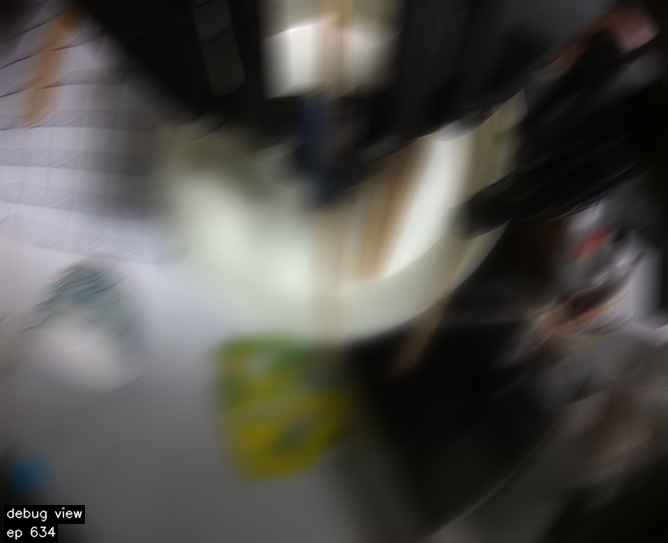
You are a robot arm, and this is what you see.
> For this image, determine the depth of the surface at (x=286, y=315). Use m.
Looks like 0.222 m.
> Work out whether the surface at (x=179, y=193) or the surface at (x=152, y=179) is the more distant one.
It's the surface at (x=152, y=179).
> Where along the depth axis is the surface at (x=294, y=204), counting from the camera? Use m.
Maybe 0.209 m.
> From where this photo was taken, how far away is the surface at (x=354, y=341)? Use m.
0.311 m.
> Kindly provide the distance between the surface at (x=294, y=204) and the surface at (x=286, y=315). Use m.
Straight line: 0.096 m.
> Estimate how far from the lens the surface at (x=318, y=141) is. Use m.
Roughly 0.081 m from the viewpoint.
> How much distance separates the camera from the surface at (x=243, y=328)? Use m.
That's 0.298 m.
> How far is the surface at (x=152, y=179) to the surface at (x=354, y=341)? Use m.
I get 0.285 m.
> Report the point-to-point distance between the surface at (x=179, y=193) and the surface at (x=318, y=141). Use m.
Roughly 0.109 m in a straight line.
